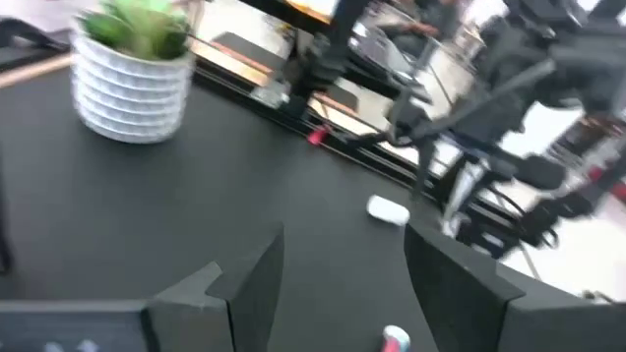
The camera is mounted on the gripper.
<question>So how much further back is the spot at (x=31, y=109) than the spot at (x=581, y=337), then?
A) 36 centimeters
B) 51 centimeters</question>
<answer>A</answer>
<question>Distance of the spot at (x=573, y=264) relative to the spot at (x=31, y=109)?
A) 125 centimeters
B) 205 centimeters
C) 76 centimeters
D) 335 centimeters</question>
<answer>D</answer>
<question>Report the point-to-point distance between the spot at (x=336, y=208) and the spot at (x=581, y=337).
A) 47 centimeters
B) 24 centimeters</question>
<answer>A</answer>
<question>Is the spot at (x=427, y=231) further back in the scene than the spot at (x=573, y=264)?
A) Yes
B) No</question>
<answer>B</answer>
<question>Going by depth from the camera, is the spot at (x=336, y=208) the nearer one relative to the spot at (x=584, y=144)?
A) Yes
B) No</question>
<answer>A</answer>
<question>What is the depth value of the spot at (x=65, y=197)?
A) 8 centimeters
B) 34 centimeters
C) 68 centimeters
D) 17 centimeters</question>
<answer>B</answer>
